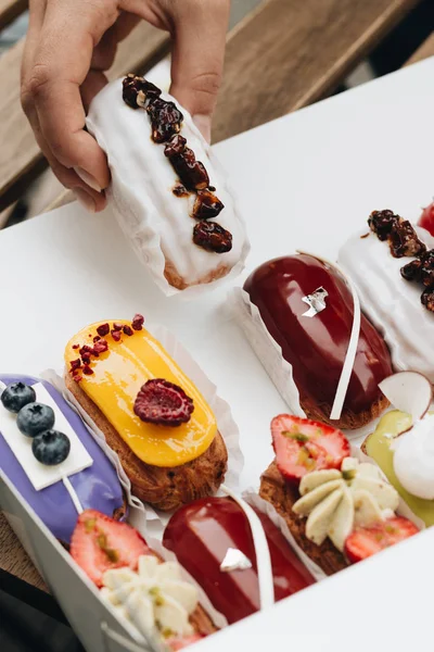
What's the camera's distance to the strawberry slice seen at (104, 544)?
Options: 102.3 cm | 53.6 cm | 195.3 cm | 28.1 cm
53.6 cm
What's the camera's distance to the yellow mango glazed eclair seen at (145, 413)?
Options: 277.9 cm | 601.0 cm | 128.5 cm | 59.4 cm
59.4 cm
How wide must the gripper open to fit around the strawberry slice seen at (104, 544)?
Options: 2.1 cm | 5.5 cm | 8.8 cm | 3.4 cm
3.4 cm
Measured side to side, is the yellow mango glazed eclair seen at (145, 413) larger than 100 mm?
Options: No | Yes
No
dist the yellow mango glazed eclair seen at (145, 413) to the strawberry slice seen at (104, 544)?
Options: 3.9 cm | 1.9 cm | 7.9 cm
7.9 cm
